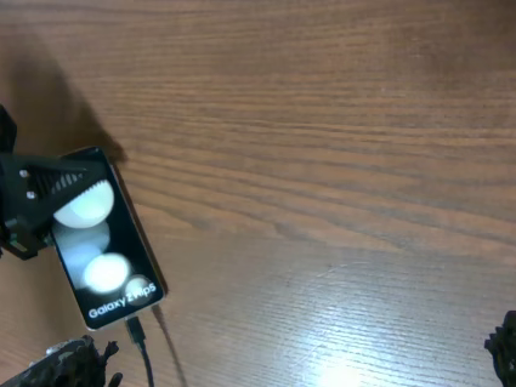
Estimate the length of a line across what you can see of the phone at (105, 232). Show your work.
Physical size ≈ 7.3 cm
Edges: (58, 251), (138, 219)
Size in pixels = √((138 - 58)² + (251 - 219)²) = 86 px
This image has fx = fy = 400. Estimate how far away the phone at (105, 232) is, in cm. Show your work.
Distance = focal length × physical size / size in pixels = 400 × 7.3 / 86 = 34.0 cm
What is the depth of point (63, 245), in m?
0.34
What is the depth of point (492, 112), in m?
0.26
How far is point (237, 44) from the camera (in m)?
0.33
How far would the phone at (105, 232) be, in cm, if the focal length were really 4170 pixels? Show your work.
Distance = focal length × physical size / size in pixels = 4170 × 7.3 / 86 = 354.0 cm
